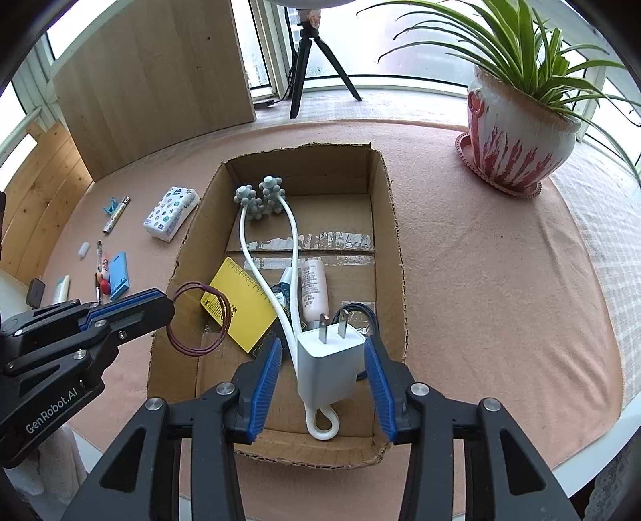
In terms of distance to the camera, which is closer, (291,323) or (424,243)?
(291,323)

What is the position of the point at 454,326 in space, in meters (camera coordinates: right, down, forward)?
(0.113, 0.042, 0.187)

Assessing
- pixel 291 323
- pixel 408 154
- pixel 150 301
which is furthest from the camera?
pixel 408 154

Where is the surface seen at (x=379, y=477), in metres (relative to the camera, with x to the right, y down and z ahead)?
(0.044, 0.155, 0.142)

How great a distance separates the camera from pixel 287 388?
17.6 cm

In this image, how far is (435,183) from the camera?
0.865 feet

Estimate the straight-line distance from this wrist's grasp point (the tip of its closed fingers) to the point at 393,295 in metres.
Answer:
0.059

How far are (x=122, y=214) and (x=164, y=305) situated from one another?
383 millimetres

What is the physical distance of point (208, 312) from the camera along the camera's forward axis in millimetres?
209

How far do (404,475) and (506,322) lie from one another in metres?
0.161

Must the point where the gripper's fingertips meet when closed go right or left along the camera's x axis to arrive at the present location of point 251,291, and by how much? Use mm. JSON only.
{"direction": "left", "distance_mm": 59}

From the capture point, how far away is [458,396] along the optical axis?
0.160 meters

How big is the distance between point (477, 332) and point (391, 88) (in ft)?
1.720

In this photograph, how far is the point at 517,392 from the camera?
0.150m

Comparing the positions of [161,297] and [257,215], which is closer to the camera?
[161,297]

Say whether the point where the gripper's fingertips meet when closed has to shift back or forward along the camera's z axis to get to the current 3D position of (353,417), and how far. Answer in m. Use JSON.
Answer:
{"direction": "forward", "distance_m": 0.032}

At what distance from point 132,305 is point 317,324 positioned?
0.413 ft

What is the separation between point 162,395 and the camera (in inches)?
5.55

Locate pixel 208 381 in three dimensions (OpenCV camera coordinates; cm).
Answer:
(-9.9, 9.0, 18.5)

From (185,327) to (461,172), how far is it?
0.358 meters

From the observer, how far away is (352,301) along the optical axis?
0.674 feet

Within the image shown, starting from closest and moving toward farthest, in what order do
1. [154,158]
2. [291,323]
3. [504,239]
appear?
[291,323], [504,239], [154,158]

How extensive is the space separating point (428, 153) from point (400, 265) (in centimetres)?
24.0

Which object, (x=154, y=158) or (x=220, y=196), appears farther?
(x=154, y=158)

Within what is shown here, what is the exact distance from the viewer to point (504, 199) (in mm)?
245

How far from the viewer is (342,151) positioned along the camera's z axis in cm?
21.8

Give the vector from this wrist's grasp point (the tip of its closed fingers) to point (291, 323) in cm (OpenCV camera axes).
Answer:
(-2.4, -0.3, 4.9)
